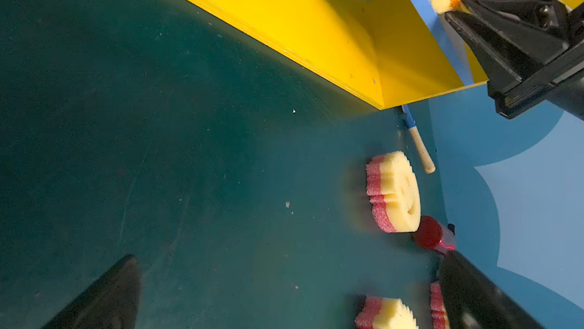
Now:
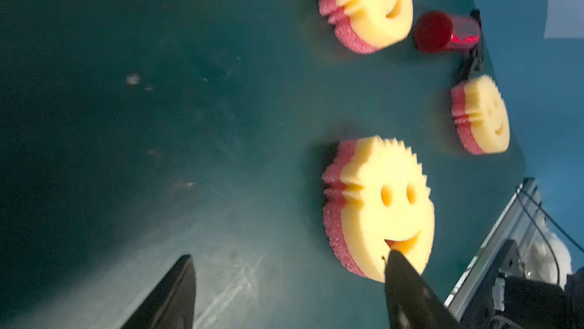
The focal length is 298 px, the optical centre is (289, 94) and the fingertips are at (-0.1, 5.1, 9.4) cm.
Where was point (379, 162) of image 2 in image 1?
[400, 321]
